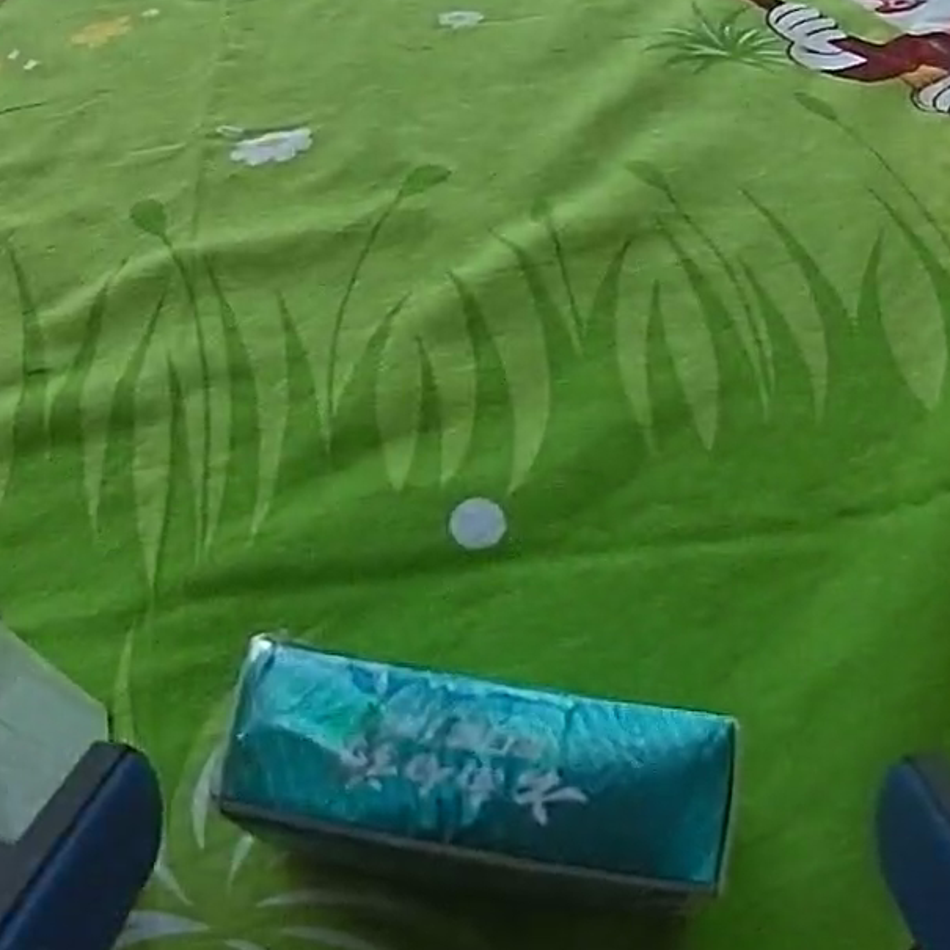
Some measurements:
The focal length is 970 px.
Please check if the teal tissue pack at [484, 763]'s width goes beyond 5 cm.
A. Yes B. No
B.
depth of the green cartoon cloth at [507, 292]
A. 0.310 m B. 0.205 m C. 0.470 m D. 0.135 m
B.
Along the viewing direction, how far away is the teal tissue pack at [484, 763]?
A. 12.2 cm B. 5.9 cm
A.
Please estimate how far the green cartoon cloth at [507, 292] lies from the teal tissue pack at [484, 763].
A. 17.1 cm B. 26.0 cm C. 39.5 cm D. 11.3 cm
D.
